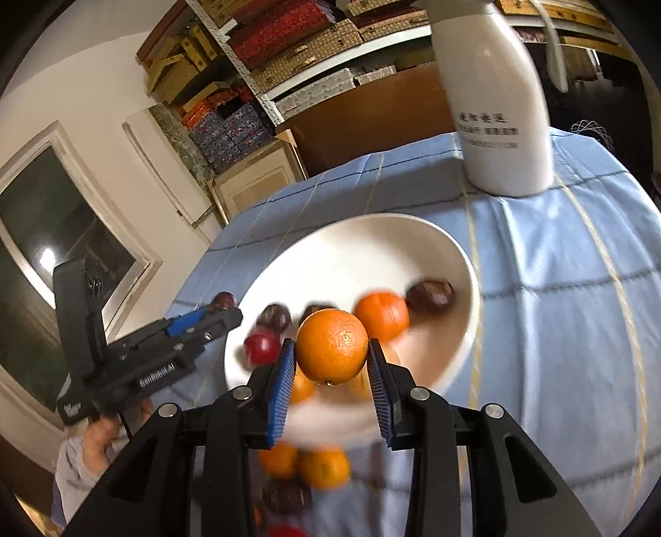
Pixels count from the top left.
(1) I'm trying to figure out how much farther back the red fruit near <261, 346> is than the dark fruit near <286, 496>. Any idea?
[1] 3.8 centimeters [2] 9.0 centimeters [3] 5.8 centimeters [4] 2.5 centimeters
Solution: [2] 9.0 centimeters
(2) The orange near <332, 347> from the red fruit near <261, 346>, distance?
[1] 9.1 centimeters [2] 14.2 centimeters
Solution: [2] 14.2 centimeters
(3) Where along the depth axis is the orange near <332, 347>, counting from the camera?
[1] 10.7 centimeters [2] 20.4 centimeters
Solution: [1] 10.7 centimeters
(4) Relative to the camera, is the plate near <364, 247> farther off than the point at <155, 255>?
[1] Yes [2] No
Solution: [2] No
